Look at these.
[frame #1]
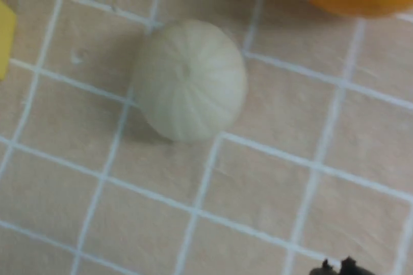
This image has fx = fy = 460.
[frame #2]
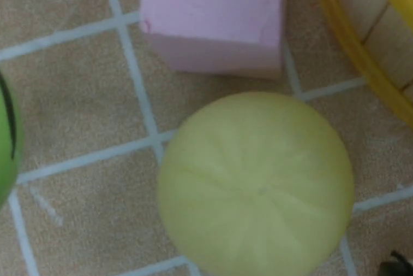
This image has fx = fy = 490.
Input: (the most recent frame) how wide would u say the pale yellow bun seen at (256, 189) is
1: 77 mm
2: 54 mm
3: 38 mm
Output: 2
